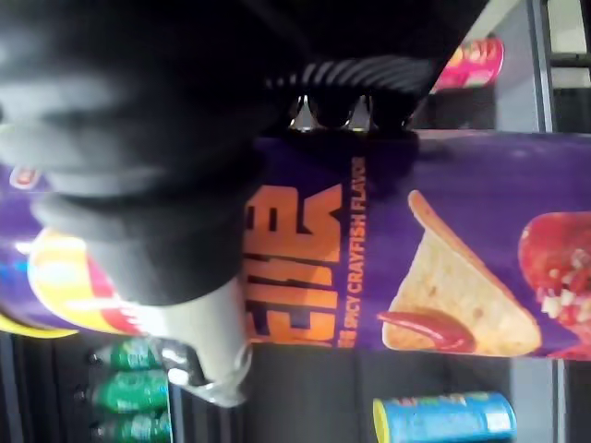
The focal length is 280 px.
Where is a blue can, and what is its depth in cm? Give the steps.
Location: (475, 415)
Opposite edges: (374, 423), (514, 413)
Size in pixels = √((514 − 374)² + (423 − 413)²) = 140 px
Actual size ≈ 21.2 cm
Distance = focal length × actual size ÷ size in pixels = 280 × 21.2 ÷ 140 = 42.4 cm
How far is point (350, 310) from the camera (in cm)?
7.9
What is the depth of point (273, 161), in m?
0.081
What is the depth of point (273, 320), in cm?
8.2
